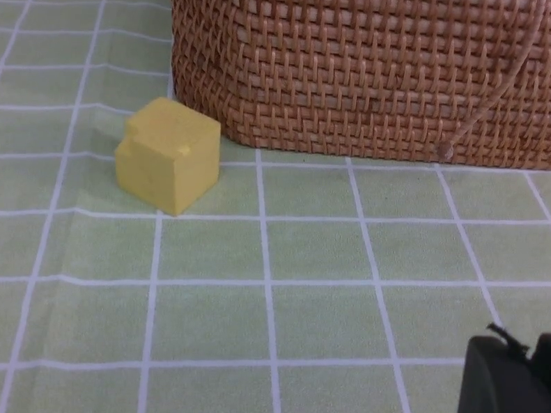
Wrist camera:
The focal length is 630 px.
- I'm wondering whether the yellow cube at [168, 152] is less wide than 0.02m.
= no
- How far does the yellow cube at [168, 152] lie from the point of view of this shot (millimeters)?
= 270
